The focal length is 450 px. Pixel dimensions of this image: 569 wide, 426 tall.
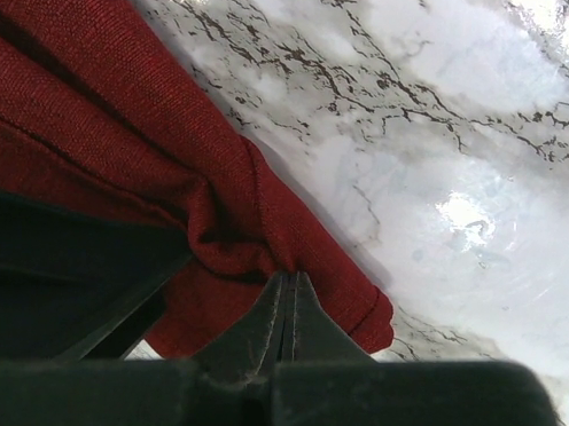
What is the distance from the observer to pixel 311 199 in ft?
0.513

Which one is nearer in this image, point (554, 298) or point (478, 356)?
point (554, 298)

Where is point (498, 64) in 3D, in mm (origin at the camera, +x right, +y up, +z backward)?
(59, 41, -121)

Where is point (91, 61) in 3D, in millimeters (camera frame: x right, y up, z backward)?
(-58, 46, -140)

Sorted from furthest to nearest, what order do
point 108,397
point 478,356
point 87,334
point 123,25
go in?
point 478,356
point 123,25
point 87,334
point 108,397

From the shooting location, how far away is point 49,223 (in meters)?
0.125

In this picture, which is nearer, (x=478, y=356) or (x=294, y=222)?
(x=294, y=222)

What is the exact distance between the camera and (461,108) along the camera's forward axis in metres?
0.129

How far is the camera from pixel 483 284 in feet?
0.510

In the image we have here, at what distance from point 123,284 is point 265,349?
5.6 centimetres

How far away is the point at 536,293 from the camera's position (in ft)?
0.499

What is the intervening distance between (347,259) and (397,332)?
0.142 ft

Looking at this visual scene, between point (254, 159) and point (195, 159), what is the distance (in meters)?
0.019

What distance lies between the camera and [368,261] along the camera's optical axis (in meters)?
0.163

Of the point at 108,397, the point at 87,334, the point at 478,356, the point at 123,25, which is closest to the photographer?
the point at 108,397

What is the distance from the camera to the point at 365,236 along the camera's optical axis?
0.519ft

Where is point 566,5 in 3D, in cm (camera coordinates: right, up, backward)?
(7.1, 5.3, -11.0)

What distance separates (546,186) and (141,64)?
0.420 ft

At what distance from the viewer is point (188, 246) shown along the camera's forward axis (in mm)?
148

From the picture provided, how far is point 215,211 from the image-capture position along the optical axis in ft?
0.502

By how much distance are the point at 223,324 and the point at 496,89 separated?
0.403 feet

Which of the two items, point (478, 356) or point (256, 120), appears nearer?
point (256, 120)
